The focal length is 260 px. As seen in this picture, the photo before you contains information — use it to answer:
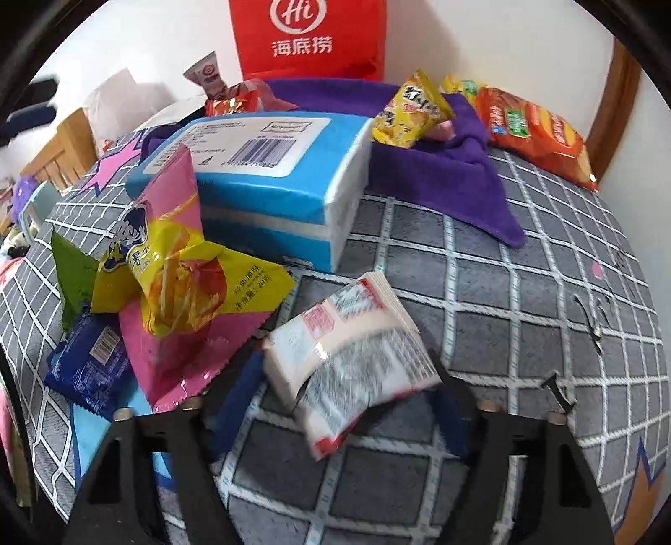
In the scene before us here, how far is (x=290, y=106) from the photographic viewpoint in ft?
0.812

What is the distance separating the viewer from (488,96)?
0.728ft

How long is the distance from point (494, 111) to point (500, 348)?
0.898 feet

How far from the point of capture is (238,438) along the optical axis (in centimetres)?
9.2

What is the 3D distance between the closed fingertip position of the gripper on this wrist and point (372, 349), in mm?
40

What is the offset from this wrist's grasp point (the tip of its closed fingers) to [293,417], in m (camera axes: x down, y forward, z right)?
(0.021, -0.029, -0.022)

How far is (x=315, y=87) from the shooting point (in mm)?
281

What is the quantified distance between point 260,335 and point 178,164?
0.304 ft

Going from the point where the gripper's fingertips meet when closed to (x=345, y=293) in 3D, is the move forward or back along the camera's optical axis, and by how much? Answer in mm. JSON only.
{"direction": "back", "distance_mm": 19}

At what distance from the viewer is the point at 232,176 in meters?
0.106

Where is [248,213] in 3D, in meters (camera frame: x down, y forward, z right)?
(-0.035, 0.117, -0.045)

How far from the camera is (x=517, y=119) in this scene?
0.683 feet

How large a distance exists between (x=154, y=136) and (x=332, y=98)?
0.231m

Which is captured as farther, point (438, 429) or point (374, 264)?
point (374, 264)

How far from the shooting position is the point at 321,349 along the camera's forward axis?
97mm

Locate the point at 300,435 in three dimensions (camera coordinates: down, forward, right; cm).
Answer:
(6.4, 9.6, -1.7)

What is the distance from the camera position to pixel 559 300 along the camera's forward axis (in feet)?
0.419

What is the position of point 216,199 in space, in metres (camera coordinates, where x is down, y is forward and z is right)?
(-0.043, 0.115, -0.063)

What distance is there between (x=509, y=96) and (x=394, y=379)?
1.171ft

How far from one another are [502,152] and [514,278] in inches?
7.46

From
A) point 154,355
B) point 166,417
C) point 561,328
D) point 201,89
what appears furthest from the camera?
point 201,89

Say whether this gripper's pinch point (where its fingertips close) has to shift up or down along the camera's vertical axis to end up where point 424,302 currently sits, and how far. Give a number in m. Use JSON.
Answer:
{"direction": "up", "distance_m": 0.027}

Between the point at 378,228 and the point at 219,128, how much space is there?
0.425ft

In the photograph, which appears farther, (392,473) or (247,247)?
(247,247)

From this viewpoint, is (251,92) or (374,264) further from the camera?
(251,92)

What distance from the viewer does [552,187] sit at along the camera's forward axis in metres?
0.205

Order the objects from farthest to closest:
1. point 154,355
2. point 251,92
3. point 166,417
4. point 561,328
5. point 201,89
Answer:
1. point 201,89
2. point 251,92
3. point 561,328
4. point 154,355
5. point 166,417
